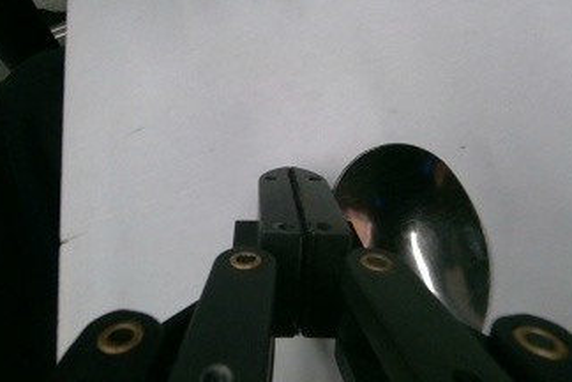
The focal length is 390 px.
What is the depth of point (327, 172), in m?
0.098
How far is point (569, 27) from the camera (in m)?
0.117
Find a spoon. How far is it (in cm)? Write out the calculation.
Pixel: (413, 223)
Edges: (354, 161), (489, 271)
Span in the image = √((489 - 354)² + (271 - 161)²) = 174 px
Physical span ≈ 3.8 cm
Depth = focal length · physical span / span in the image = 390 · 3.8 / 174 = 8.5 cm
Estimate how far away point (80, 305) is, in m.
0.119
